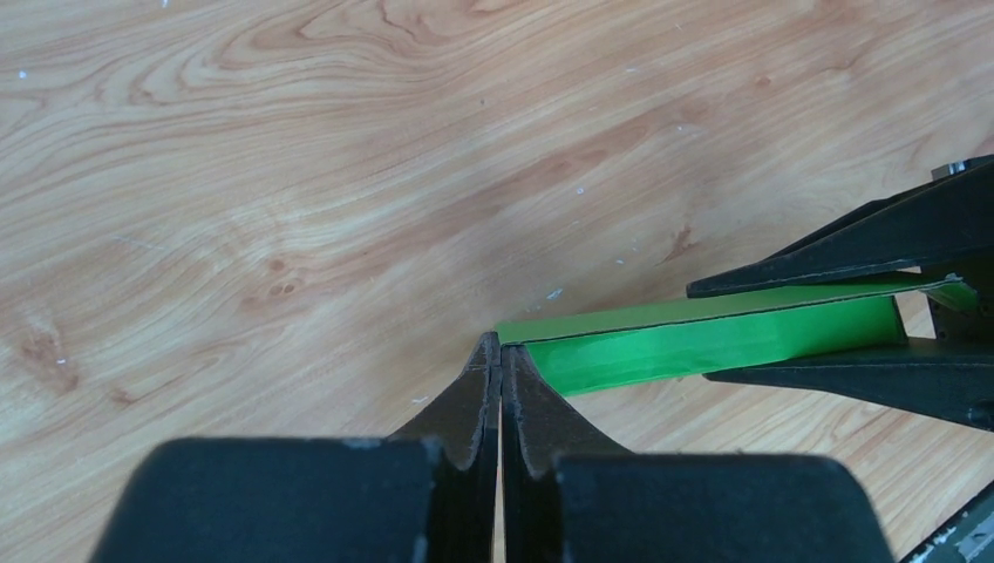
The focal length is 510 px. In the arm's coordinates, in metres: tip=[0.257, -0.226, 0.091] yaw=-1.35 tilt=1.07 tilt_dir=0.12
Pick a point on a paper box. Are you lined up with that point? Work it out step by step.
Paper box: pixel (703, 343)
Where the gripper would land, going straight down: (467, 355)
Offset right in the picture ≈ 0.063 m
Offset up in the picture ≈ 0.002 m
Picture right, in the arm's axes = (cos(yaw), sin(yaw)) = (cos(-1.35), sin(-1.35)) = (0.219, -0.976)
Picture up, in the arm's axes = (-sin(yaw), cos(yaw)) = (0.976, 0.219)
Move = offset right · picture right + offset up · picture up = 0.063 · (0.219, -0.976) + 0.002 · (0.976, 0.219) = (0.016, -0.061) m
Goal = tip + move = (0.257, -0.226) + (0.016, -0.061) = (0.273, -0.287) m
Length of the move = √(0.016² + (-0.061)²) = 0.063 m
Lined up (within 0.02 m)? 0.063 ≥ 0.02, so no
